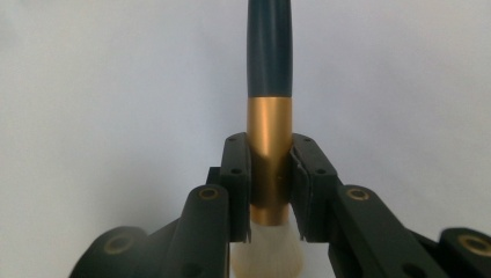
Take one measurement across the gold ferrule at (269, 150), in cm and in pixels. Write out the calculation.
Physical span ~ 4.4 cm
Endpoints: (269, 97), (269, 225)
Span in the image = 225 - 97 = 128 px
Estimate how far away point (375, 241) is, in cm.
5.3
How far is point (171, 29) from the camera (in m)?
0.21
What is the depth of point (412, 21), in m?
0.19
